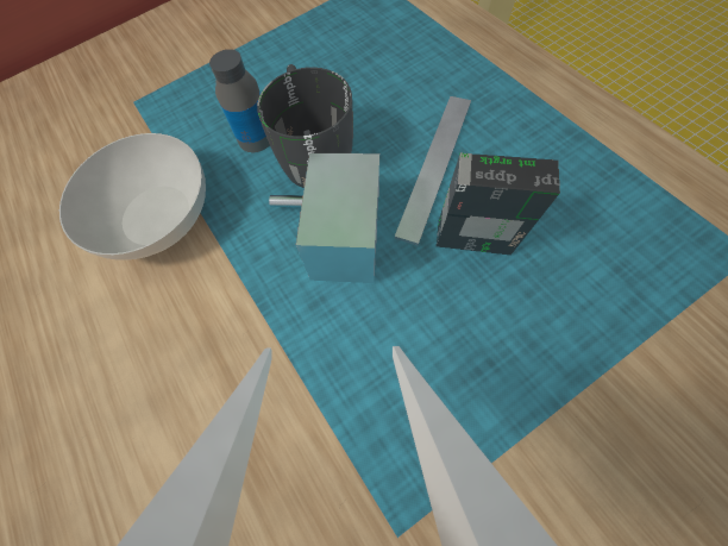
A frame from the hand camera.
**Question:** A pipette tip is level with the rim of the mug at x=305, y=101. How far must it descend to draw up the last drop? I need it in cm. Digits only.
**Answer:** 7.7

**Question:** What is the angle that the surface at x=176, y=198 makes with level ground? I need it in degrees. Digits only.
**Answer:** 1

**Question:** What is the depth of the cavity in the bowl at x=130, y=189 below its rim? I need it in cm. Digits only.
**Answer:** 4.4

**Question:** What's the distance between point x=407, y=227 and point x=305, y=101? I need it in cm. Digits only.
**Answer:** 17.0

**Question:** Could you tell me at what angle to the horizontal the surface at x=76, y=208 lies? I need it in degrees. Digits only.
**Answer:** 68

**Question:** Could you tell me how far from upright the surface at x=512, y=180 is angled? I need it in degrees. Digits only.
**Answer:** 90

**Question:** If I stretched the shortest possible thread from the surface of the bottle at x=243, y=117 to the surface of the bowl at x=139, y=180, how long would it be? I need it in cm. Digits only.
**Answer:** 5.1

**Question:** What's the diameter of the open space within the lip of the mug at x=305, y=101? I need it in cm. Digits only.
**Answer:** 8.3

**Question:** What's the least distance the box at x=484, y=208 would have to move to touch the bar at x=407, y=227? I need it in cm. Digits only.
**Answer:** 1.0

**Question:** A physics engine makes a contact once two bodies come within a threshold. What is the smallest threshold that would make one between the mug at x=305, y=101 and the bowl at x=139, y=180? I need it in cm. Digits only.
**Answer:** 7.1

